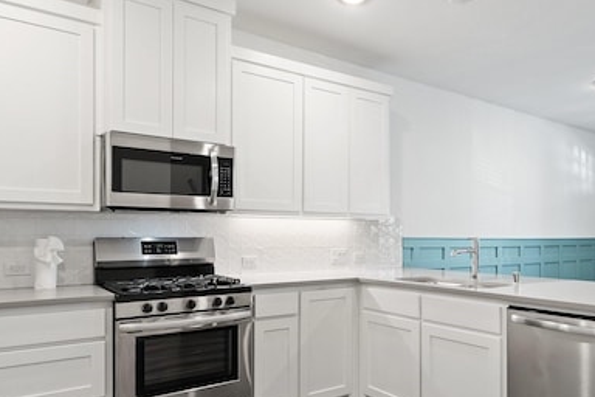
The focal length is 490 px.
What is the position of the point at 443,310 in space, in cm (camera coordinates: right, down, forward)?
(86, 66, 274)

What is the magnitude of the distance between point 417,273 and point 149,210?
6.48 ft

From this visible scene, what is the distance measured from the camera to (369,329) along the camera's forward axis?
3321 mm

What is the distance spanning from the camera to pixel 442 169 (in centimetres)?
494

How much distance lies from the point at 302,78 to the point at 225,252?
4.54ft

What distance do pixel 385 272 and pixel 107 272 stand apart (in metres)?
2.01

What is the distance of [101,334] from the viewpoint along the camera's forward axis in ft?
8.16

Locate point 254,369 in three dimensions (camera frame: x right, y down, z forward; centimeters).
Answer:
(-26, 107, 297)

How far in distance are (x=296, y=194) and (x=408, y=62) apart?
169 centimetres

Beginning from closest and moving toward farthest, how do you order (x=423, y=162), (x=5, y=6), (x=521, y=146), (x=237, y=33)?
(x=5, y=6)
(x=237, y=33)
(x=423, y=162)
(x=521, y=146)

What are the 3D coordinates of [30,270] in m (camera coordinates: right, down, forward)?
(-1.52, 0.42, 2.87)

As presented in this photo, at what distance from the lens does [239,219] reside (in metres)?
3.64

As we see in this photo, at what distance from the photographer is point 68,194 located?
273 cm

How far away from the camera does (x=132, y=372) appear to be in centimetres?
252

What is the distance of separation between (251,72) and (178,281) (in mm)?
1482

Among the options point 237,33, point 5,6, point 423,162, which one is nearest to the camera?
point 5,6

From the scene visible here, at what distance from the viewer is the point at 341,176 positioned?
3.80m

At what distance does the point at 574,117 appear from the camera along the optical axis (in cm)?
601

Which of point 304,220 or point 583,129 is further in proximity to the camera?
point 583,129

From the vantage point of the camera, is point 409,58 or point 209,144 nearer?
point 209,144

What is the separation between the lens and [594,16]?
10.9 ft

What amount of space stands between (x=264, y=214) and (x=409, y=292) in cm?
115

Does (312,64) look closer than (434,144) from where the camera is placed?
Yes
